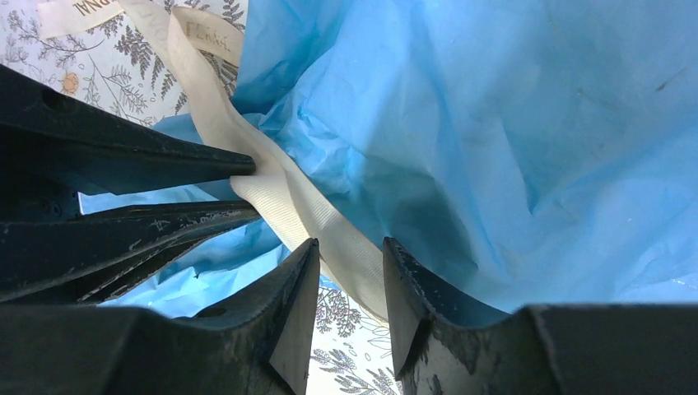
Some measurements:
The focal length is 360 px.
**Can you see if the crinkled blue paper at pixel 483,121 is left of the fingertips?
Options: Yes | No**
No

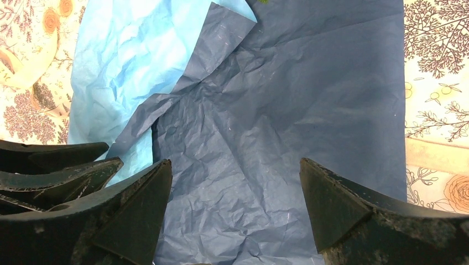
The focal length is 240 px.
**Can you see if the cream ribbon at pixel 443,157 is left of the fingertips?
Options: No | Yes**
No

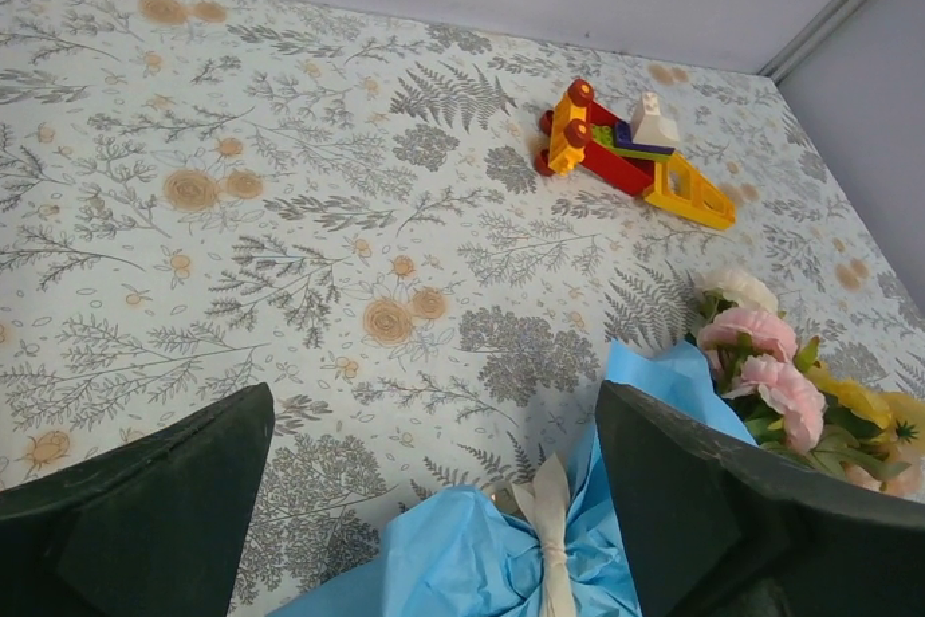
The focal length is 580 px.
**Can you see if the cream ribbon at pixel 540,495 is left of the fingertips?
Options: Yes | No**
No

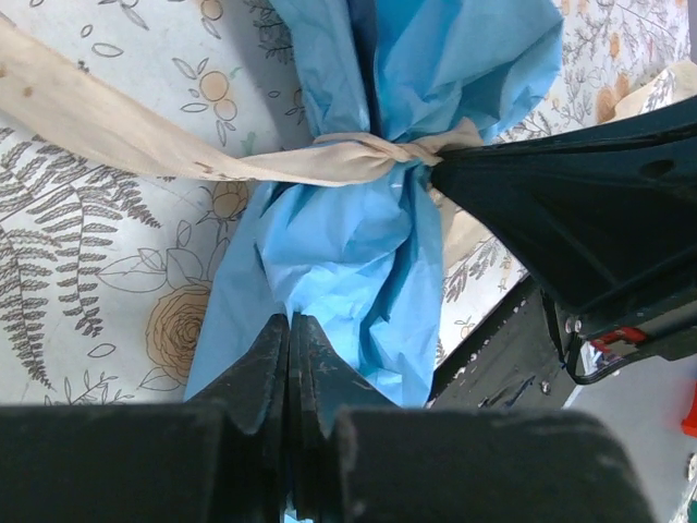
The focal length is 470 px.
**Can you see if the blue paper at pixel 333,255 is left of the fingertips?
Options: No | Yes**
No

